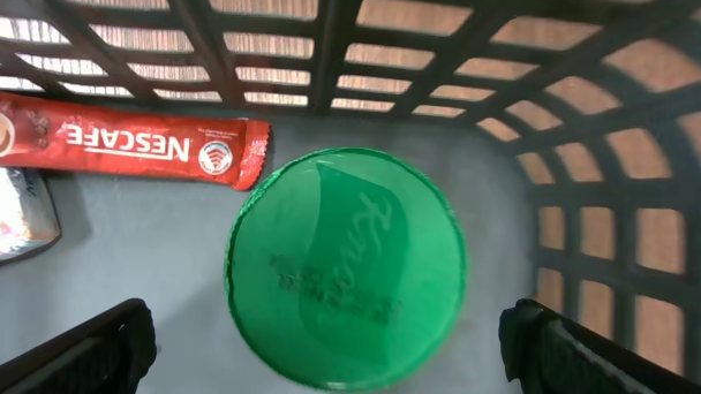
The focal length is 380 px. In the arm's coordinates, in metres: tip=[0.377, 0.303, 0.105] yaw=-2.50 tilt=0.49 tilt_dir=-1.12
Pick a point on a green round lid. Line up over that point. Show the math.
Green round lid: at (346, 266)
Spot straight below the gripper: (328, 315)
Offset right in the picture ≈ 0.006 m
Offset up in the picture ≈ 0.013 m
Picture right, in the arm's axes = (cos(yaw), sin(yaw)) = (cos(-2.50), sin(-2.50)) = (-0.801, -0.598)
Picture up, in the arm's axes = (-sin(yaw), cos(yaw)) = (0.598, -0.801)
Move = offset right × picture right + offset up × picture up = 0.006 × (-0.801, -0.598) + 0.013 × (0.598, -0.801) = (0.003, -0.014) m
Target = tip + move = (0.377, 0.303) + (0.003, -0.014) = (0.380, 0.289) m
Distance to move = √(0.003² + (-0.014)²) = 0.014 m
Lined up before moving (within 0.02 m)? 0.014 < 0.02, so yes
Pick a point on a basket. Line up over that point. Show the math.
Basket: at (344, 37)
Spot straight below the gripper: (328, 315)
Offset right in the picture ≈ 0.005 m
Offset up in the picture ≈ 0.075 m
Picture right, in the arm's axes = (cos(yaw), sin(yaw)) = (cos(-2.50), sin(-2.50)) = (-0.801, -0.598)
Picture up, in the arm's axes = (-sin(yaw), cos(yaw)) = (0.598, -0.801)
Move = offset right × picture right + offset up × picture up = 0.005 × (-0.801, -0.598) + 0.075 × (0.598, -0.801) = (0.041, -0.063) m
Target = tip + move = (0.377, 0.303) + (0.041, -0.063) = (0.418, 0.240) m
Distance to move = √(0.041² + (-0.063)²) = 0.075 m
Lined up before moving (within 0.02 m)? 0.075 ≥ 0.02, so no
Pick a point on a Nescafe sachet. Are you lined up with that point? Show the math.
Nescafe sachet: at (113, 141)
Spot straight below the gripper: (328, 315)
Offset right in the picture ≈ -0.083 m
Offset up in the picture ≈ 0.053 m
Picture right, in the arm's axes = (cos(yaw), sin(yaw)) = (cos(-2.50), sin(-2.50)) = (-0.801, -0.598)
Picture up, in the arm's axes = (-sin(yaw), cos(yaw)) = (0.598, -0.801)
Move = offset right × picture right + offset up × picture up = -0.083 × (-0.801, -0.598) + 0.053 × (0.598, -0.801) = (0.098, 0.007) m
Target = tip + move = (0.377, 0.303) + (0.098, 0.007) = (0.475, 0.310) m
Distance to move = √(0.098² + 0.007²) = 0.098 m
Lined up (within 0.02 m)? 0.098 ≥ 0.02, so no
